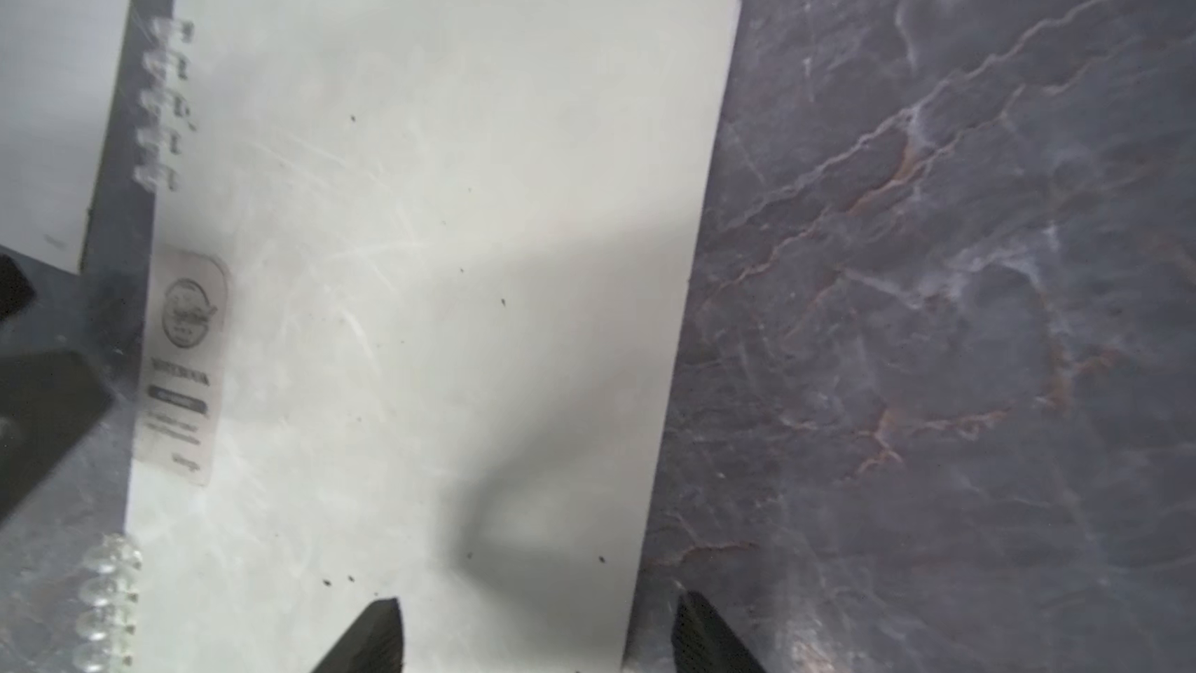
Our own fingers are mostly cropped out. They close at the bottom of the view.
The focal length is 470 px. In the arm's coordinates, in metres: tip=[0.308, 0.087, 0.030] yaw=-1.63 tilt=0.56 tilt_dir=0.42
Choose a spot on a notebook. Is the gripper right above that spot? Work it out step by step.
Notebook: pixel (428, 141)
Going straight down, the gripper lands at: (564, 594)
Gap right in the picture ≈ -0.035 m
Gap up in the picture ≈ 0.107 m
Picture right, in the arm's axes = (cos(yaw), sin(yaw)) = (cos(-1.63), sin(-1.63)) = (-0.059, -0.998)
Picture up, in the arm's axes = (-sin(yaw), cos(yaw)) = (0.998, -0.059)
Move = gap right · picture right + gap up · picture up = -0.035 · (-0.059, -0.998) + 0.107 · (0.998, -0.059) = (0.109, 0.029) m
Target = tip + move = (0.308, 0.087) + (0.109, 0.029) = (0.417, 0.116) m
Length of the move = √(0.109² + 0.029²) = 0.113 m
Lined up (within 0.02 m)? 0.113 ≥ 0.02, so no
